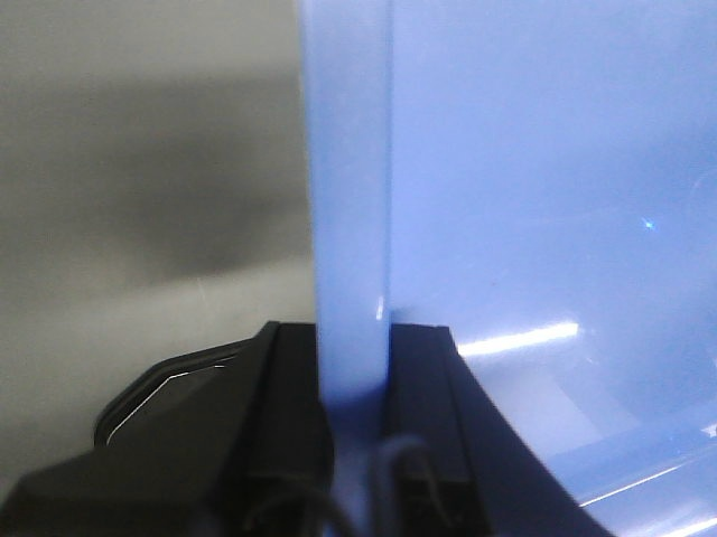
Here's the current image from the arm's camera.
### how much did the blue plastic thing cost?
can't tell from a photo

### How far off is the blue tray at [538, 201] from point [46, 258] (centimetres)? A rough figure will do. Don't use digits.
ninety-nine centimetres

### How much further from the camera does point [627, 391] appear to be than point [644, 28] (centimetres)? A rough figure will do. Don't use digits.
six centimetres

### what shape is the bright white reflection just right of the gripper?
a long thin streak

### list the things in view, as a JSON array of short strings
["blue plastic container", "black gripper jaws", "black cable or loop", "grey surface"]

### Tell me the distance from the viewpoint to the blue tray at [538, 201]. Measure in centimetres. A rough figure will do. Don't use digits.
sixteen centimetres

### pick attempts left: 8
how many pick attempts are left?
8 attempts

